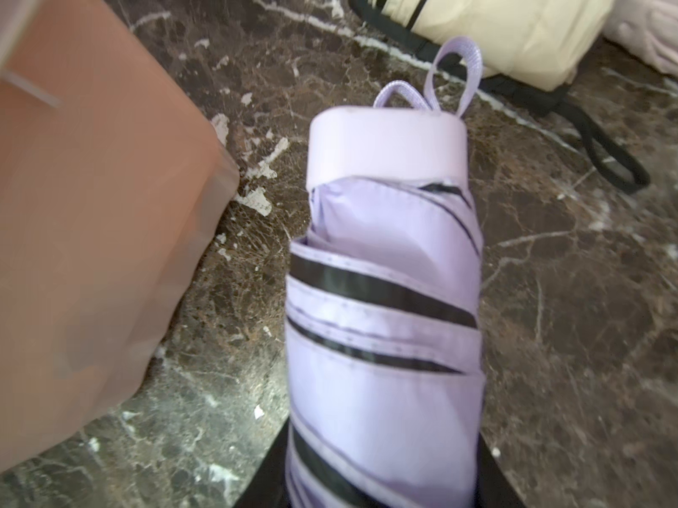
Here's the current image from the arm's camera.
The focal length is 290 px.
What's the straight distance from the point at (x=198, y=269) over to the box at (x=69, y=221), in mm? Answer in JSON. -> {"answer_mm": 93}
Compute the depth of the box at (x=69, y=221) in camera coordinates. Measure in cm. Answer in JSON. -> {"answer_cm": 11.9}
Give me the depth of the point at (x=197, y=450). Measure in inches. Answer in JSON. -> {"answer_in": 7.5}
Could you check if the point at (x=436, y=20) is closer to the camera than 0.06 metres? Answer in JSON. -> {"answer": false}
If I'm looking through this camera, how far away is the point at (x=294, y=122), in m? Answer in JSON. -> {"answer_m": 0.211}
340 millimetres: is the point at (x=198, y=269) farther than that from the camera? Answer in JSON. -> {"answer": false}
